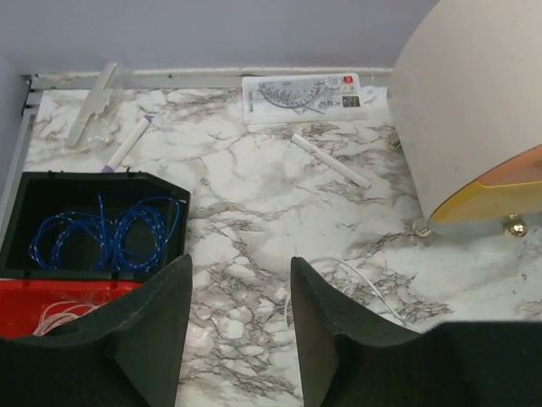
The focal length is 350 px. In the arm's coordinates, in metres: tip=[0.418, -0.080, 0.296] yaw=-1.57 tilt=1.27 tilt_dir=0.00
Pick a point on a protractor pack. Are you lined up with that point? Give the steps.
Protractor pack: pixel (301, 94)
Going straight down, the gripper lands at: (249, 330)
Error right in the picture ≈ 0.073 m
Error up in the picture ≈ 0.329 m
Picture right, in the arm's axes = (cos(yaw), sin(yaw)) = (cos(-1.57), sin(-1.57)) = (0.001, -1.000)
Picture up, in the arm's axes = (-sin(yaw), cos(yaw)) = (1.000, 0.001)
Move = error right × picture right + error up × picture up = 0.073 × (0.001, -1.000) + 0.329 × (1.000, 0.001) = (0.329, -0.073) m
New position = tip + move = (0.418, -0.080) + (0.329, -0.073) = (0.747, -0.153) m
Length of the move = √(0.329² + (-0.073)²) = 0.337 m
Lined up (within 0.02 m)? 0.337 ≥ 0.02, so no
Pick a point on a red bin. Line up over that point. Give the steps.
Red bin: pixel (20, 302)
Going straight down, the gripper lands at: (249, 330)
Error right in the picture ≈ -0.241 m
Error up in the picture ≈ 0.021 m
Picture right, in the arm's axes = (cos(yaw), sin(yaw)) = (cos(-1.57), sin(-1.57)) = (0.001, -1.000)
Picture up, in the arm's axes = (-sin(yaw), cos(yaw)) = (1.000, 0.001)
Move = error right × picture right + error up × picture up = -0.241 × (0.001, -1.000) + 0.021 × (1.000, 0.001) = (0.021, 0.241) m
New position = tip + move = (0.418, -0.080) + (0.021, 0.241) = (0.439, 0.161) m
Length of the move = √(0.021² + 0.241²) = 0.242 m
Lined up to begin with (within 0.02 m)? 0.242 ≥ 0.02, so no
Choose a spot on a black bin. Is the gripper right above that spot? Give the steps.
Black bin: pixel (29, 185)
Going straight down, the gripper lands at: (249, 330)
Error right in the picture ≈ -0.245 m
Error up in the picture ≈ 0.144 m
Picture right, in the arm's axes = (cos(yaw), sin(yaw)) = (cos(-1.57), sin(-1.57)) = (0.001, -1.000)
Picture up, in the arm's axes = (-sin(yaw), cos(yaw)) = (1.000, 0.001)
Move = error right × picture right + error up × picture up = -0.245 × (0.001, -1.000) + 0.144 × (1.000, 0.001) = (0.144, 0.245) m
New position = tip + move = (0.418, -0.080) + (0.144, 0.245) = (0.562, 0.165) m
Length of the move = √(0.144² + 0.245²) = 0.284 m
Lined up (within 0.02 m)? 0.284 ≥ 0.02, so no
